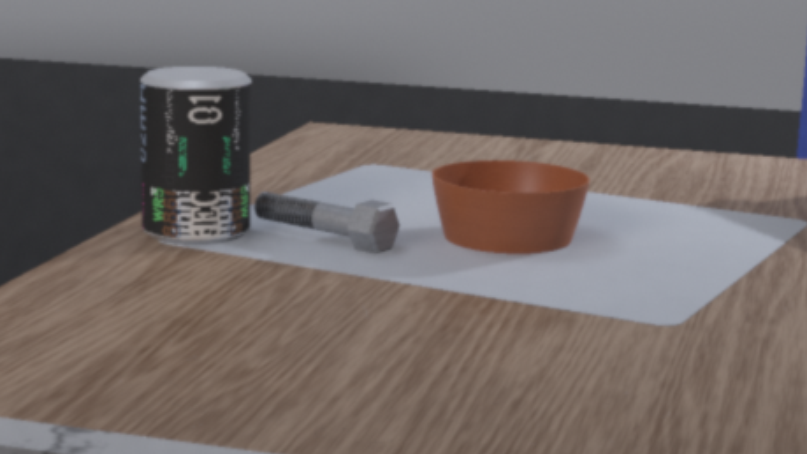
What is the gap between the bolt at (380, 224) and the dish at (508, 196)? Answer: 3 centimeters
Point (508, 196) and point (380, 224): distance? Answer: 9 centimeters
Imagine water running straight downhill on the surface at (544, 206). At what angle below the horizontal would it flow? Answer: 79 degrees
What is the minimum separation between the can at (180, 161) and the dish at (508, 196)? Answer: 12 centimeters
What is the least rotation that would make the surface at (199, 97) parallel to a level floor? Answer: 89 degrees
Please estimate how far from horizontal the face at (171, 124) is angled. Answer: 90 degrees
